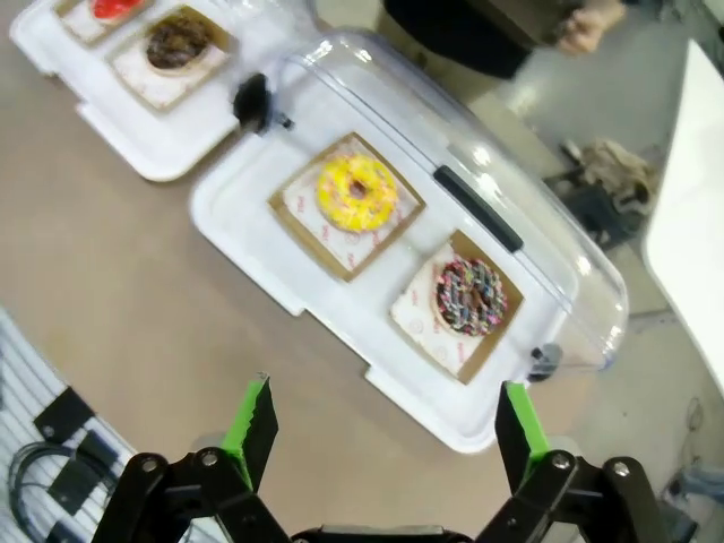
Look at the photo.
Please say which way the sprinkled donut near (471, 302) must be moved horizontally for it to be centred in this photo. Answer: left
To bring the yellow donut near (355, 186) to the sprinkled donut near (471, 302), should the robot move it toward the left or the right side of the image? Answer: right
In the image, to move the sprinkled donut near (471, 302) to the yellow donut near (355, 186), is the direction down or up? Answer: up
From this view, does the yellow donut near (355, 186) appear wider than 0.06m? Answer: yes
